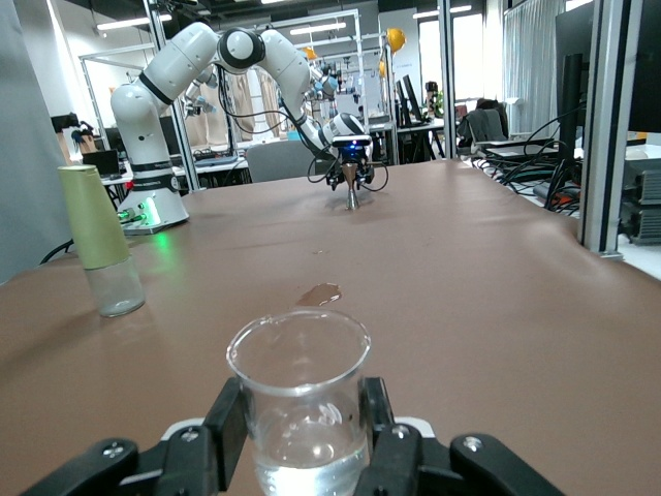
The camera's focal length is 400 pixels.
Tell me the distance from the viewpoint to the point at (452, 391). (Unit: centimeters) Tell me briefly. Looking through the camera, the point at (452, 391) is about 37.7 centimeters away.
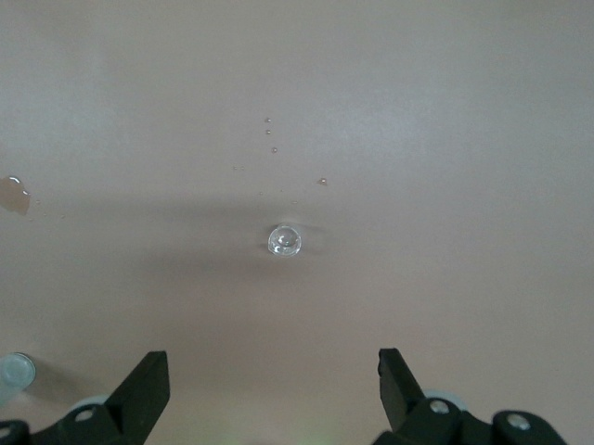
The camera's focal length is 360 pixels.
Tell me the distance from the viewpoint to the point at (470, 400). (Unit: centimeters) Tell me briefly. Looking through the camera, the point at (470, 400) is about 66.5 centimeters away.
